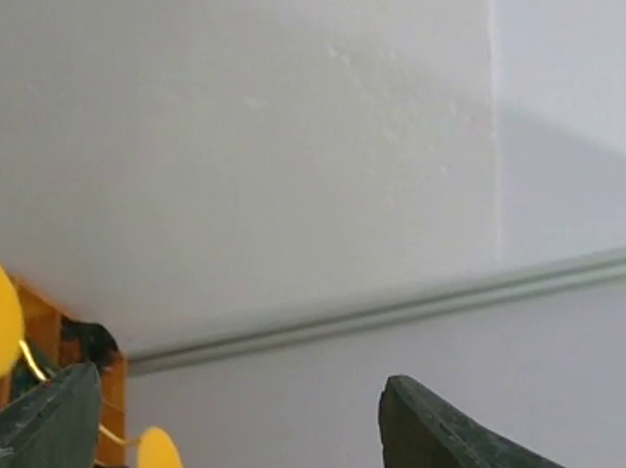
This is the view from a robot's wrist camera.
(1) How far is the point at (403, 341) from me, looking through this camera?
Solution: 36.5 inches.
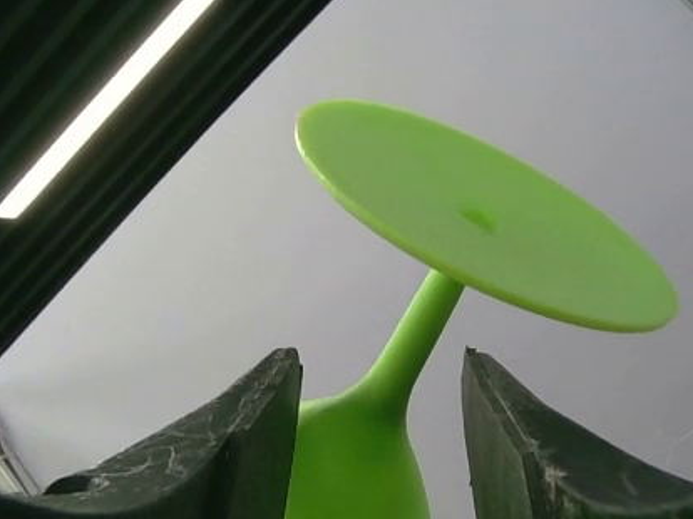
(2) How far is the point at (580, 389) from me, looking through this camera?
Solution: 27.4 inches.
